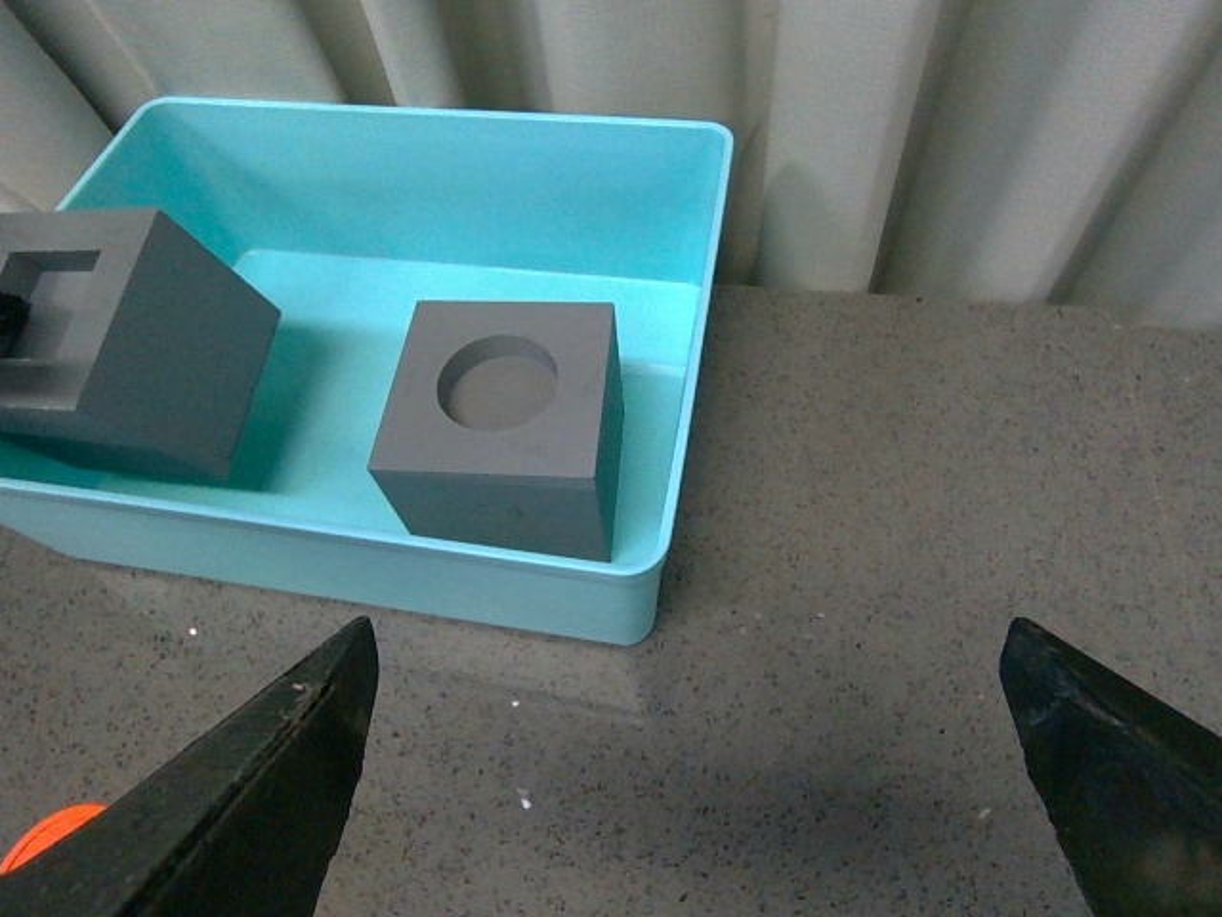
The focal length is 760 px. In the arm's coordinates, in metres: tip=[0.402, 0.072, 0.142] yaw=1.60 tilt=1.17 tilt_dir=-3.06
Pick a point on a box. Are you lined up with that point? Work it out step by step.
Box: pixel (650, 574)
Spot straight below the gripper: (688, 890)
Gap right in the picture ≈ -0.008 m
Gap up in the picture ≈ 0.078 m
Picture right, in the arm's axes = (cos(yaw), sin(yaw)) = (cos(1.60), sin(1.60)) = (-0.029, 1.000)
Picture up, in the arm's axes = (-sin(yaw), cos(yaw)) = (-1.000, -0.029)
Move = gap right · picture right + gap up · picture up = -0.008 · (-0.029, 1.000) + 0.078 · (-1.000, -0.029) = (-0.078, -0.010) m
Goal = tip + move = (0.402, 0.072) + (-0.078, -0.010) = (0.324, 0.062) m
Length of the move = √((-0.078)² + (-0.010)²) = 0.079 m
Lined up (within 0.02 m)? 0.079 ≥ 0.02, so no
